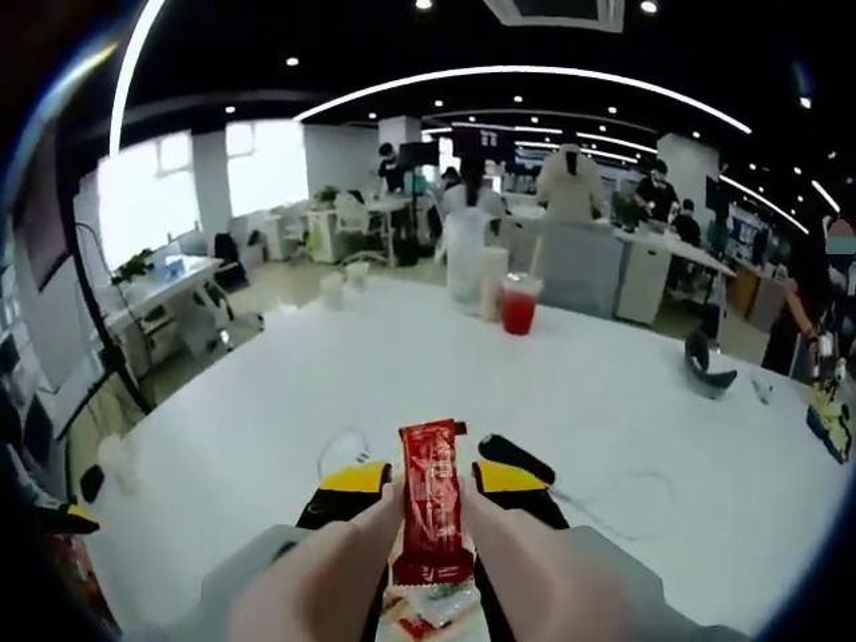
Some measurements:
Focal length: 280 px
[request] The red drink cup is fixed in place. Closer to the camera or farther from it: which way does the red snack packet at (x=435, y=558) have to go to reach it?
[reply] farther
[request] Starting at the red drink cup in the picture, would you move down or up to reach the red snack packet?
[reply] down
